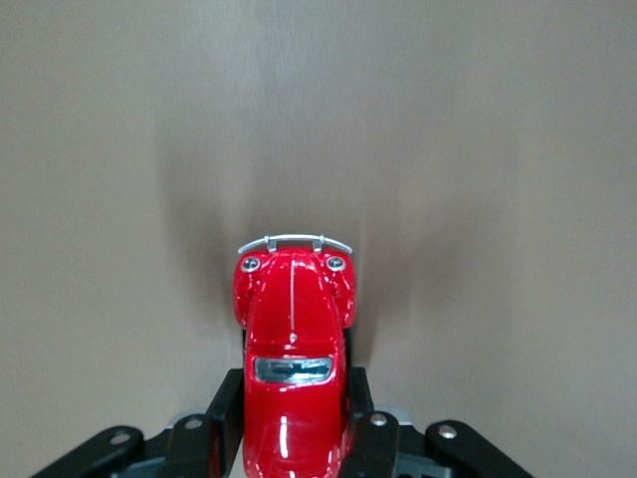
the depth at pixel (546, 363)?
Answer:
approx. 16.6 centimeters
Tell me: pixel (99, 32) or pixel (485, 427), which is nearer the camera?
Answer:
pixel (99, 32)
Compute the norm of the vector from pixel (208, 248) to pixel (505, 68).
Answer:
approx. 13.3 centimeters
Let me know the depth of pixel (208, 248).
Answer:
approx. 15.3 centimeters
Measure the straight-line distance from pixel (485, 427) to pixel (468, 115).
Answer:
approx. 13.4 centimeters
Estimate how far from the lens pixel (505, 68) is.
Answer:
approx. 14.3 centimeters
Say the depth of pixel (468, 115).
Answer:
approx. 14.6 centimeters
